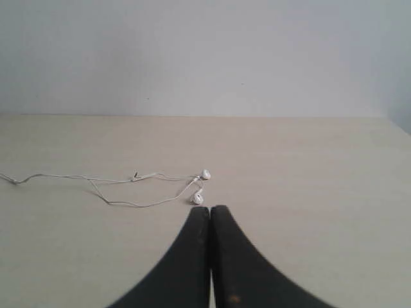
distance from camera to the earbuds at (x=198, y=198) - 45.6 cm
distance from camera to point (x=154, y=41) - 65.4 cm
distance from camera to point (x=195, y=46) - 65.4 cm
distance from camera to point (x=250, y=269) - 7.6 cm
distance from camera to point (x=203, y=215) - 10.8 cm
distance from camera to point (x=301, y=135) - 65.5 cm
